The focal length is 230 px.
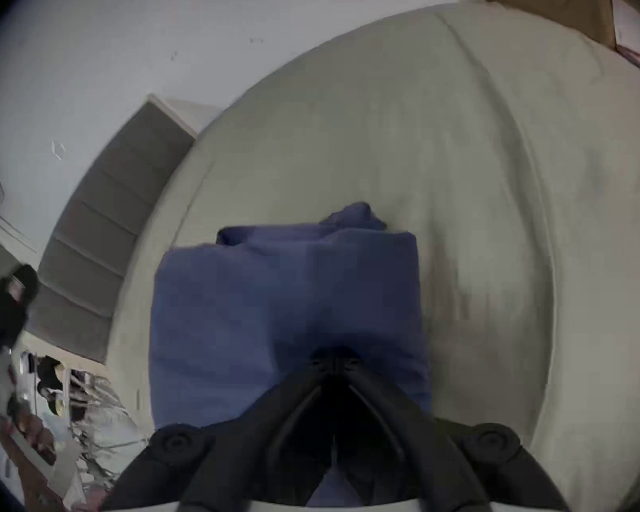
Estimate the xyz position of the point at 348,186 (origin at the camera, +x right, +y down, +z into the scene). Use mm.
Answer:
(21, -52, 164)

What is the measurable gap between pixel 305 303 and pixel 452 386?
7.8cm

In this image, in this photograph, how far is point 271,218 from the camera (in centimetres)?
20.0

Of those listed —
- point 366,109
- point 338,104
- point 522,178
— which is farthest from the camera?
point 338,104

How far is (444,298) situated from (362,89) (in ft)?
0.861

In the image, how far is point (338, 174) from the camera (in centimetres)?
17.6

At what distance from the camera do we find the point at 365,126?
18.8 centimetres

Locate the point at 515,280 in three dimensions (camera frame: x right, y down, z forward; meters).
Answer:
(0.091, 0.012, 0.079)

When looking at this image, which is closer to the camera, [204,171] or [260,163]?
[260,163]

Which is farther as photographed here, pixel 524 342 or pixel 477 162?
pixel 477 162

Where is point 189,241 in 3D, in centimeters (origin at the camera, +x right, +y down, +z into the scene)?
(-19.5, -2.1, 30.4)

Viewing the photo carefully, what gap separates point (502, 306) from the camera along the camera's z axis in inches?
3.10

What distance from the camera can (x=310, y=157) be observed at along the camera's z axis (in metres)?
0.211

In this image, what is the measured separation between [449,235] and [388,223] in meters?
0.038

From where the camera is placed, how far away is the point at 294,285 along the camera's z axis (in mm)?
108

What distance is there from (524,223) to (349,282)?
0.323 feet

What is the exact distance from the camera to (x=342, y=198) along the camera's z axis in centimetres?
16.3

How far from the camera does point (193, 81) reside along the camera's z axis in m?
0.747

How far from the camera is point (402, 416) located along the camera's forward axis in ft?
0.182

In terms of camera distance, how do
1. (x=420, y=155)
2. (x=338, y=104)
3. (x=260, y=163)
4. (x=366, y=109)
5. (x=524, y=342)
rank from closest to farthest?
(x=524, y=342), (x=420, y=155), (x=366, y=109), (x=338, y=104), (x=260, y=163)

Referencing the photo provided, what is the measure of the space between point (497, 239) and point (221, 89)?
118.3cm

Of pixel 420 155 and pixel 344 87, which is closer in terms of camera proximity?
pixel 420 155
